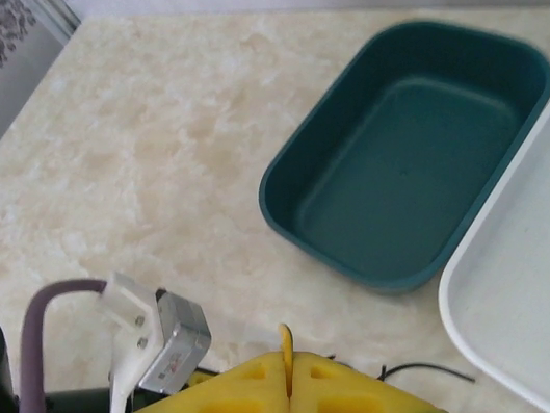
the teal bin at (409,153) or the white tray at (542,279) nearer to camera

the white tray

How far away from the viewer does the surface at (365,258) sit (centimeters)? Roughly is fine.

about 36 centimeters

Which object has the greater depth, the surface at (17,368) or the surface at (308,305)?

the surface at (17,368)

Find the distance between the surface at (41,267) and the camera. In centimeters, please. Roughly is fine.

about 48 centimeters

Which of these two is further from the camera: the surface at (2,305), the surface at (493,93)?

the surface at (2,305)

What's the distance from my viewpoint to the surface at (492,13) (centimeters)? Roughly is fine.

about 44 centimeters

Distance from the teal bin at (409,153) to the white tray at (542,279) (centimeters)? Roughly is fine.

about 16 centimeters

